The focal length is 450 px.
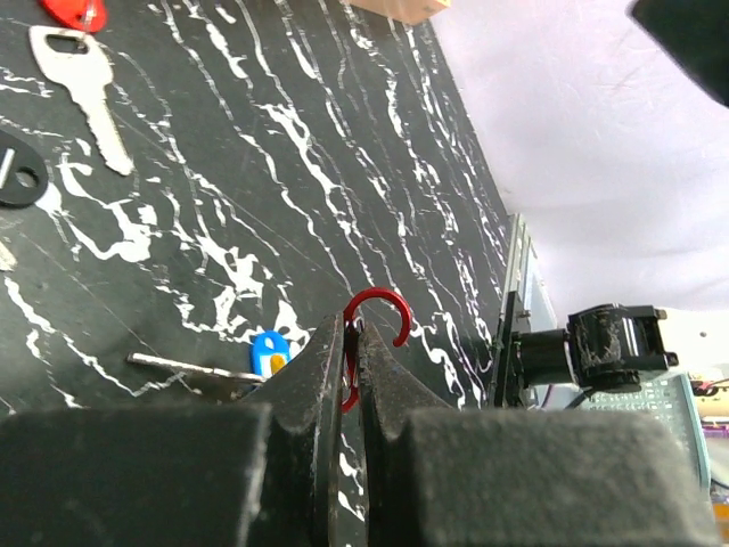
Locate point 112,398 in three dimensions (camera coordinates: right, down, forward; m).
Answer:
(-0.079, 0.039, 0.143)

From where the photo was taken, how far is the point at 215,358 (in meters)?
0.180

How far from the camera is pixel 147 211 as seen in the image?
0.169 m

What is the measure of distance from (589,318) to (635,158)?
0.295 meters

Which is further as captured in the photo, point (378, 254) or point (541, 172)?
point (541, 172)

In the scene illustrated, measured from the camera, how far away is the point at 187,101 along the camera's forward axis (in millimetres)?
196

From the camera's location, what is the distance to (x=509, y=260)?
0.626 m

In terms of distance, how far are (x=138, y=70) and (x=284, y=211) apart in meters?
0.091

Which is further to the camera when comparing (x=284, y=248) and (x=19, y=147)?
(x=284, y=248)

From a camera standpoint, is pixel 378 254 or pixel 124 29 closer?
pixel 124 29

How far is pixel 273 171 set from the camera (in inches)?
9.30

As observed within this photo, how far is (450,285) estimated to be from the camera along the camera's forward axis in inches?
16.33

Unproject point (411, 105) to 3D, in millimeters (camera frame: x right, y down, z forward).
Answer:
(54, -167, 434)

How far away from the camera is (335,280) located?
0.262m

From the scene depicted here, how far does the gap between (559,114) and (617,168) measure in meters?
0.118

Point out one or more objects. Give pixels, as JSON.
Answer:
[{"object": "keyring", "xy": [377, 294]}]

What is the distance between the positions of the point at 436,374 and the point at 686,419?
55.6 cm

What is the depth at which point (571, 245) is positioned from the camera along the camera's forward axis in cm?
73.2
